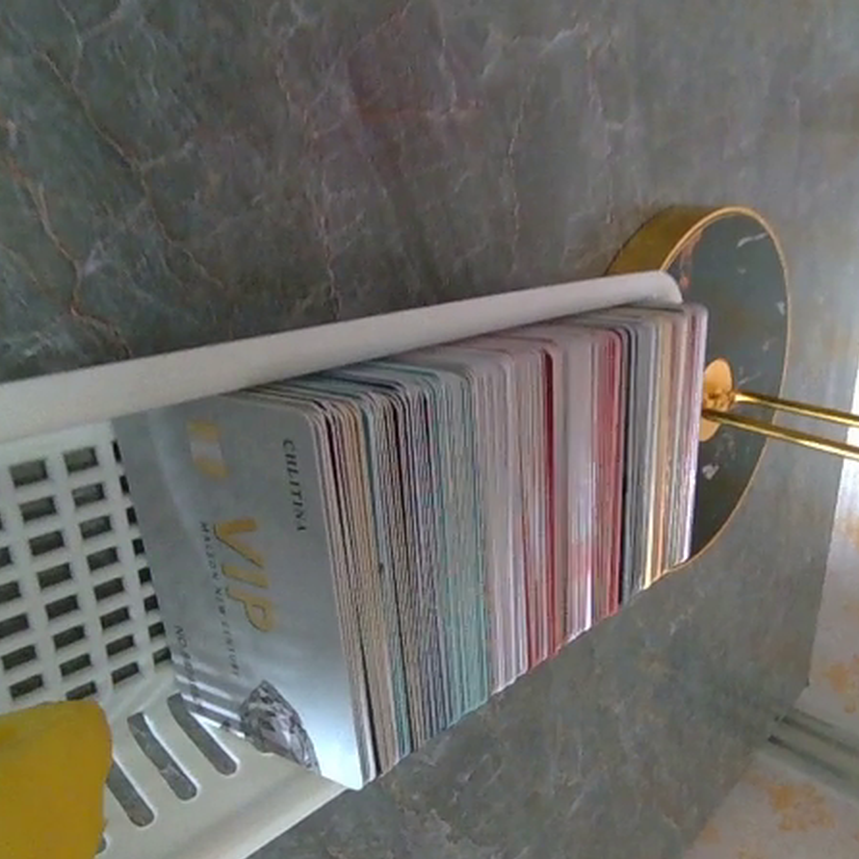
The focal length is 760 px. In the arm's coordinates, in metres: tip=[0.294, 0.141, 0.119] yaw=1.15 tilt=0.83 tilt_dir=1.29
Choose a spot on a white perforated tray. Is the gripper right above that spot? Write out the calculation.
White perforated tray: at (2, 522)
Where the gripper would land: (158, 525)
Error right in the picture ≈ -0.023 m
Error up in the picture ≈ 0.005 m
Picture right, in the arm's axes = (cos(yaw), sin(yaw)) = (cos(1.15), sin(1.15)) = (0.408, 0.913)
Picture up, in the arm's axes = (-sin(yaw), cos(yaw)) = (-0.913, 0.408)
Move = error right × picture right + error up × picture up = -0.023 × (0.408, 0.913) + 0.005 × (-0.913, 0.408) = (-0.014, -0.019) m
Goal = tip + move = (0.294, 0.141) + (-0.014, -0.019) = (0.280, 0.122) m
Distance to move = √((-0.014)² + (-0.019)²) = 0.024 m
Lined up (within 0.02 m)? 0.024 ≥ 0.02, so no
